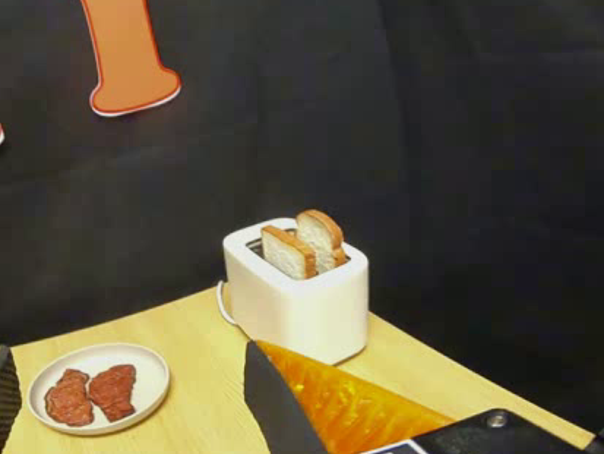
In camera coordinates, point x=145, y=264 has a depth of 832 millimetres.
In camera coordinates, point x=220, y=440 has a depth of 491 millimetres.
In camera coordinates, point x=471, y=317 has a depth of 1022 millimetres.
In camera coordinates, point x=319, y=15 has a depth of 844 millimetres.
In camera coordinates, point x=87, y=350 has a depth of 637 millimetres.
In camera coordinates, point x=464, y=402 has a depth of 495 millimetres.
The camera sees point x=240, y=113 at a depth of 829 millimetres.
